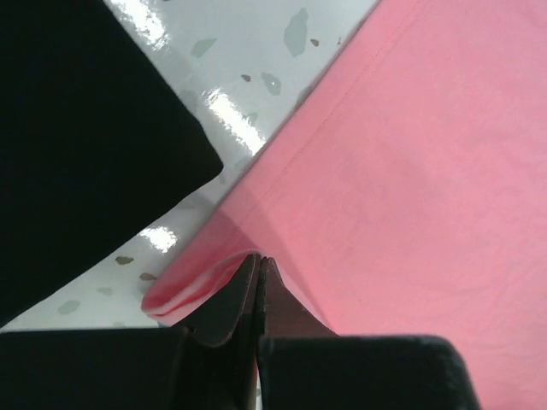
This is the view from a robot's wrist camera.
> Please tell me the depth of the spot at pixel [25, 90] as seen from the camera.
(A) 11.2 cm
(B) 6.0 cm
(A)
> Please tell me the depth of the spot at pixel [63, 84] as seen from the camera.
(A) 11.5 cm
(B) 21.5 cm
(A)
> Please tell me the depth of the spot at pixel [3, 240] as seen from the camera.
(A) 12.0 cm
(B) 3.3 cm
(C) 6.3 cm
(A)
> Please tell me the depth of the spot at pixel [146, 265] as seen from the camera.
(A) 18.5 cm
(B) 52.2 cm
(C) 31.1 cm
(D) 87.6 cm
(A)
> Please tell me the depth of the spot at pixel [501, 360] as seen from the camera.
(A) 35.1 cm
(B) 60.6 cm
(A)
> Please tell me the depth of the spot at pixel [244, 253] as seen from the camera.
(A) 19.9 cm
(B) 9.8 cm
(A)
> how far away is the spot at pixel [510, 256] from the camera in this shot
(A) 47.3 cm
(B) 29.6 cm
(C) 75.4 cm
(D) 120.2 cm
(B)
